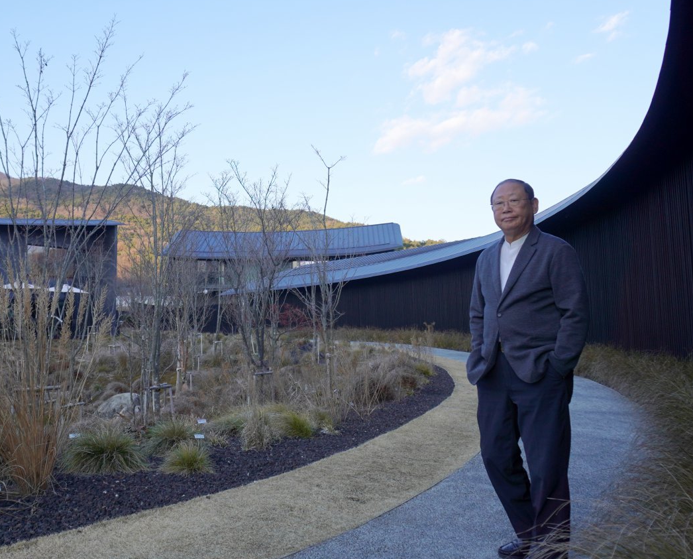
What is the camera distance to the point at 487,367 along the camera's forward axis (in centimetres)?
302

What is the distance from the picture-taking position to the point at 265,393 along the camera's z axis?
9551mm

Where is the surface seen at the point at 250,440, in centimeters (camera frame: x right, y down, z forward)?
(-87, 145, 580)

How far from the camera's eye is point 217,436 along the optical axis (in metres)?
6.07

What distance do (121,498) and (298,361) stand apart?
1159cm

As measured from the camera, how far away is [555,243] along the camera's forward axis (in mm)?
2939

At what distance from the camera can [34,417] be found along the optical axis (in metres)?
3.97

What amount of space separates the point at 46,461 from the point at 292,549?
177 centimetres

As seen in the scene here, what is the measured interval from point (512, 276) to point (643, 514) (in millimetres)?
1121

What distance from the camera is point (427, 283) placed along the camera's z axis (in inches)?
968

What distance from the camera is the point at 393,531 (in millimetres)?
3698

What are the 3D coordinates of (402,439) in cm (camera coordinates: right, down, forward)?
(54, 153, 620)

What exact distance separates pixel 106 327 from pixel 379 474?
7.60 feet

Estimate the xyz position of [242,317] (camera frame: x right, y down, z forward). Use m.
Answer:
(-1.66, 0.61, 10.27)

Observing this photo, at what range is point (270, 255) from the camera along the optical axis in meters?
9.69

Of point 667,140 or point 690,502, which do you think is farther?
point 667,140

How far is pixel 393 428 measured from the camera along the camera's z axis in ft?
22.3

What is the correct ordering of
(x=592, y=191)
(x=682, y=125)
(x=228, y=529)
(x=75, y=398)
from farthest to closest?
1. (x=592, y=191)
2. (x=682, y=125)
3. (x=75, y=398)
4. (x=228, y=529)

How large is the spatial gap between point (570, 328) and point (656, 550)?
927 mm

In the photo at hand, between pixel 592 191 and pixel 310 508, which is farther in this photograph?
pixel 592 191

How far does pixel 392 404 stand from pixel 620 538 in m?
6.10

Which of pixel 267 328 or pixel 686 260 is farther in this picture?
pixel 267 328

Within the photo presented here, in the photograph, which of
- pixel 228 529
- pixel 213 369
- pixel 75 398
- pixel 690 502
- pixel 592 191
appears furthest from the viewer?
pixel 213 369
